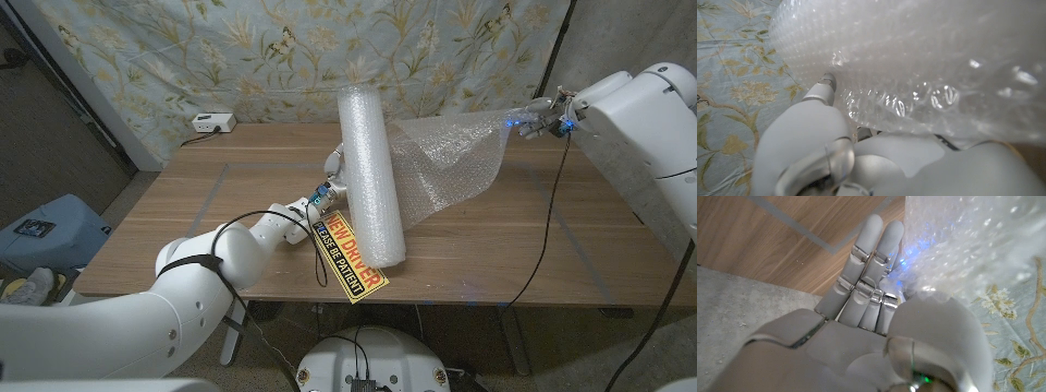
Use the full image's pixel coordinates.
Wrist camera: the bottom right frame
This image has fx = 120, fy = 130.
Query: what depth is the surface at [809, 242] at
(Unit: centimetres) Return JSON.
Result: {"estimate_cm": 35.2}
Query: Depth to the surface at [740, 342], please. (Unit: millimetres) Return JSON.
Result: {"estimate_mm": 294}
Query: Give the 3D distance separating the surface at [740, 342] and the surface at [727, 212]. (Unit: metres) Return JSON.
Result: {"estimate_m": 0.255}
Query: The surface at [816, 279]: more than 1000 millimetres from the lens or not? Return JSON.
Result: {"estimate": false}
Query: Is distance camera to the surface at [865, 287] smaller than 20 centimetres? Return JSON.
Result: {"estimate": true}
